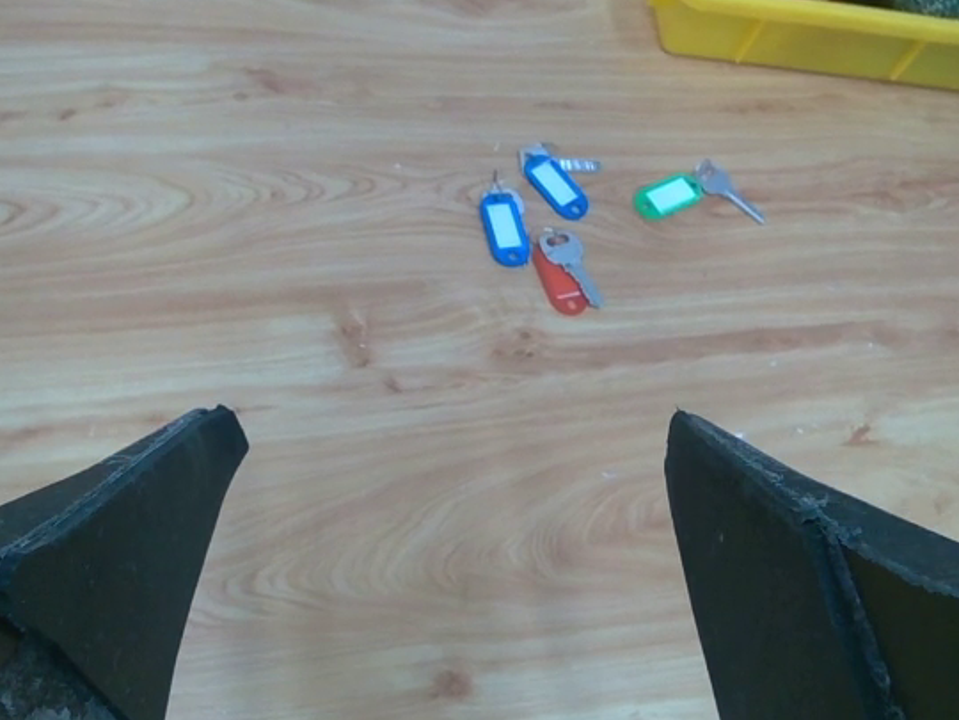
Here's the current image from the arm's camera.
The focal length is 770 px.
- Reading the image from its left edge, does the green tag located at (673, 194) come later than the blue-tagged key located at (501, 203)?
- Yes.
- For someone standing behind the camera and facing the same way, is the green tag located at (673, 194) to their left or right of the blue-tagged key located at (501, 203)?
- Right.
